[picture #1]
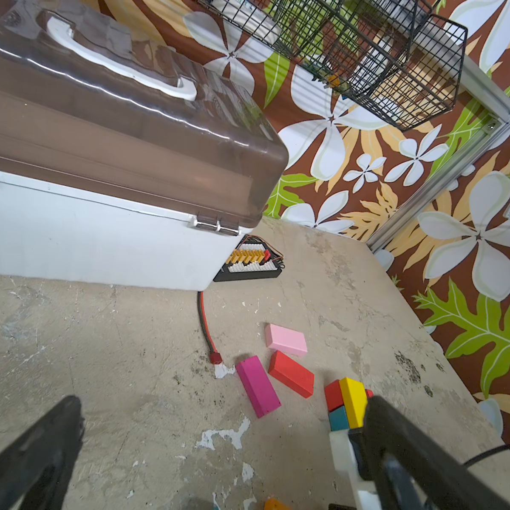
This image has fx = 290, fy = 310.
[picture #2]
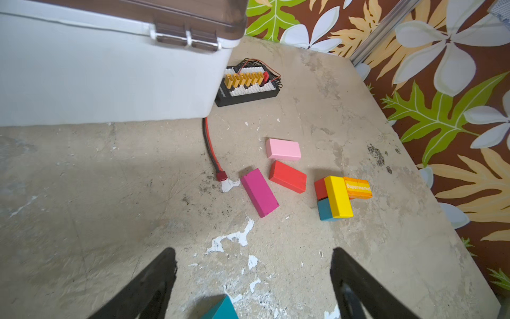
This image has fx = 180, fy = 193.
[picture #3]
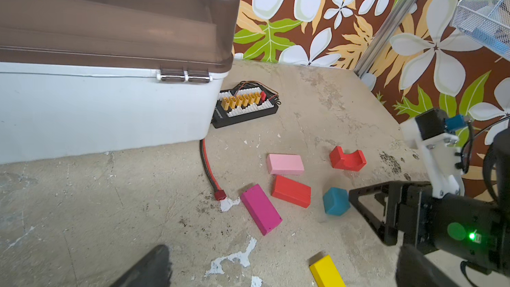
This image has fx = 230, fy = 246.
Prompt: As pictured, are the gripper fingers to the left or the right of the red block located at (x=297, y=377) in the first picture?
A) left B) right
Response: A) left

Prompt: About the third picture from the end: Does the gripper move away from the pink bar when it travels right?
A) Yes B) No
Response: B) No

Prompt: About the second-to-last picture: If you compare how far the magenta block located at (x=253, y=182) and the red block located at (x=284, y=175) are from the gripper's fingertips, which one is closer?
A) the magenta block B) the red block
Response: A) the magenta block

